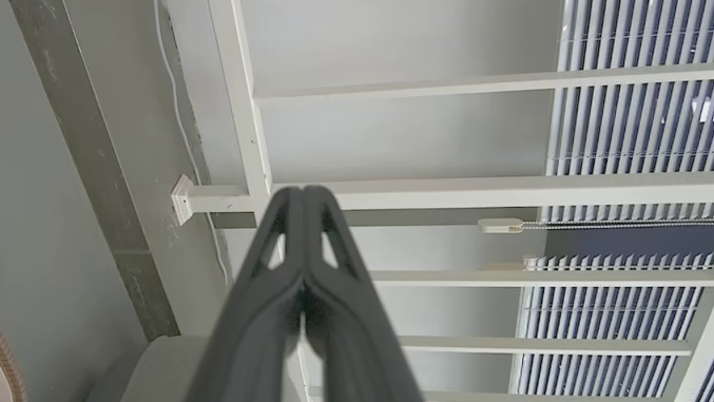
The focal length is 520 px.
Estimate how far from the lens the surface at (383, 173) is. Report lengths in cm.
118 centimeters.
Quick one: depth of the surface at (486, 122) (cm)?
110 centimeters.
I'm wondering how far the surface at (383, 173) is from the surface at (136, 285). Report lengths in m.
0.58 meters.
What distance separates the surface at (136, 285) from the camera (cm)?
88 centimeters.
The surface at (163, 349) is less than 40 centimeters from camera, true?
No.
